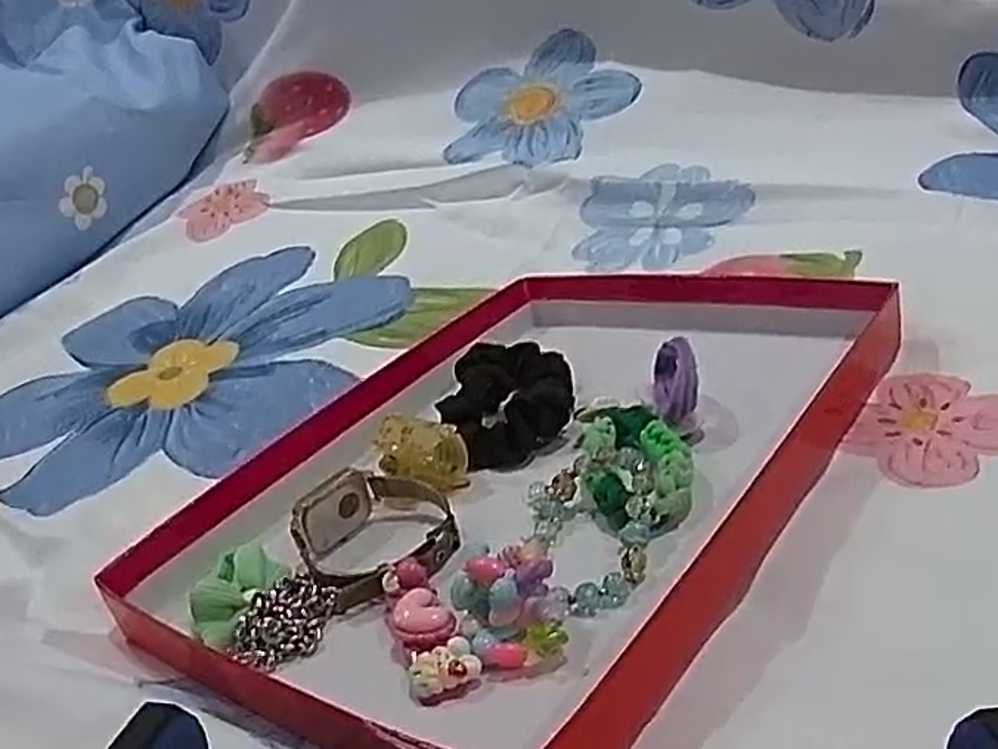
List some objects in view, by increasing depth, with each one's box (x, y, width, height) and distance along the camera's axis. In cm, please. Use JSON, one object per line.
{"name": "colorful bead bracelet", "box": [382, 542, 185, 161], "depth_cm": 26.4}
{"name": "green scrunchie", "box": [189, 542, 100, 107], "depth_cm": 30.4}
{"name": "purple ring", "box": [653, 335, 47, 95], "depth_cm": 37.5}
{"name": "black scrunchie", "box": [436, 341, 138, 129], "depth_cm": 37.6}

